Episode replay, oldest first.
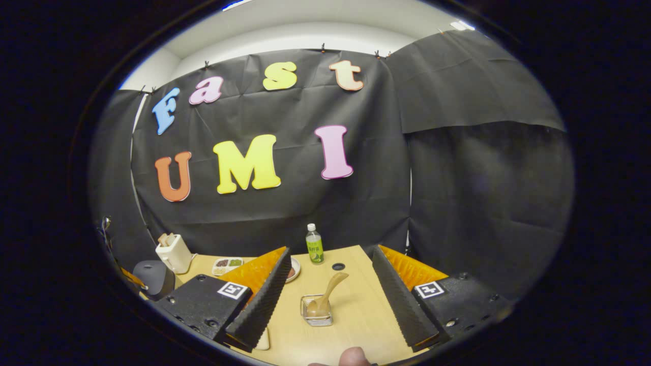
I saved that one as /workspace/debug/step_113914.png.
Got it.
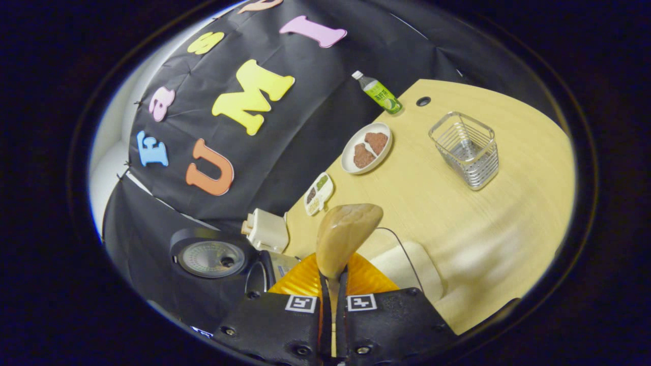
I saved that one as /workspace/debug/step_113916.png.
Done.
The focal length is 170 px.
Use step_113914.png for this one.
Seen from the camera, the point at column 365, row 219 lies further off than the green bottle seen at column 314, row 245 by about 0.327 m.
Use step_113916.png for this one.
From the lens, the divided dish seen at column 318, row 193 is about 0.609 m away.
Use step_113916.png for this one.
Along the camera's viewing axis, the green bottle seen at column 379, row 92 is 0.410 m out.
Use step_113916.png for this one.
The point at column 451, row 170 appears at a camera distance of 0.243 m.
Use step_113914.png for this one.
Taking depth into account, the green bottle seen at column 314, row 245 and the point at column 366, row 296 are 0.314 m apart.
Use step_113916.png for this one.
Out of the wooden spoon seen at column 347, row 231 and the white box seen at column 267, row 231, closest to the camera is the wooden spoon.
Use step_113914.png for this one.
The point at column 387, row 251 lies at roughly 0.125 m from the camera.
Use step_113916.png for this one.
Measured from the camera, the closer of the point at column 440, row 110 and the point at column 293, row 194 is the point at column 440, row 110.
